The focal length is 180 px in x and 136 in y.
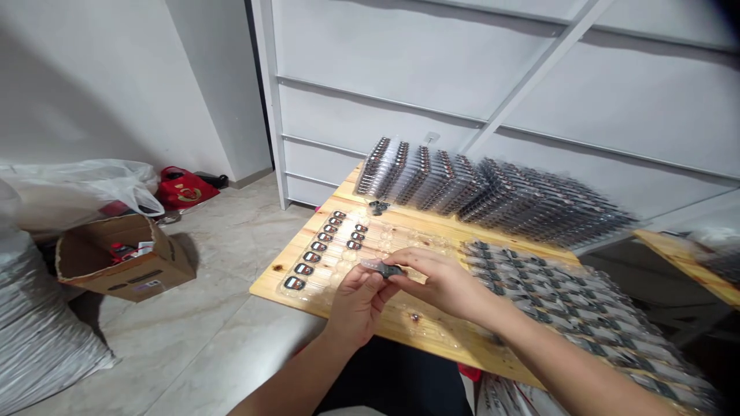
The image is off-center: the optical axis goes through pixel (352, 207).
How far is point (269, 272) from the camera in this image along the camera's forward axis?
0.36m

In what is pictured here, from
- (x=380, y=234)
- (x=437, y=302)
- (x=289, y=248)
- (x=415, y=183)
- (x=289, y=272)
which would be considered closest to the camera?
(x=437, y=302)

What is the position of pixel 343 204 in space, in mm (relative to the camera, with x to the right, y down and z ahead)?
(-26, -14, 558)

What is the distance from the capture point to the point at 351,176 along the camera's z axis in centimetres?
70.6

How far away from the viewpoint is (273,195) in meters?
1.74

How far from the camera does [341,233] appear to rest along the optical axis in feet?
1.50

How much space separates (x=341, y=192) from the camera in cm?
62.3

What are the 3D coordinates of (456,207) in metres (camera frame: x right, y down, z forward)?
(0.326, -0.002, 0.573)

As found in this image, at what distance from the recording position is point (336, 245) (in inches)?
16.55

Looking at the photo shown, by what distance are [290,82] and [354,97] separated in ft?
0.91

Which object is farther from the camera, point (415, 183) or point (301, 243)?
point (415, 183)

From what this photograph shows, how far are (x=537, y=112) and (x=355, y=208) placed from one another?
3.100ft

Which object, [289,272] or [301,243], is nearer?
[289,272]

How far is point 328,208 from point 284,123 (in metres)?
0.73

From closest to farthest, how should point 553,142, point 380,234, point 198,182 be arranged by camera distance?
point 380,234 < point 553,142 < point 198,182

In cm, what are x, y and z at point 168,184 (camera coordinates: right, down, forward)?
(-119.1, -20.5, 120.1)

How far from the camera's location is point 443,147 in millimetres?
783

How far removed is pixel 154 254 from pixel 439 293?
3.282 feet

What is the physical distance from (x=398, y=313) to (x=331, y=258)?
178mm

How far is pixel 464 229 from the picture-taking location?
1.901 feet

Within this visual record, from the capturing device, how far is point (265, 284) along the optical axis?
33.3cm

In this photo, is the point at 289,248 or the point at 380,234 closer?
the point at 289,248

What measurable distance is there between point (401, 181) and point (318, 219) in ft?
0.92
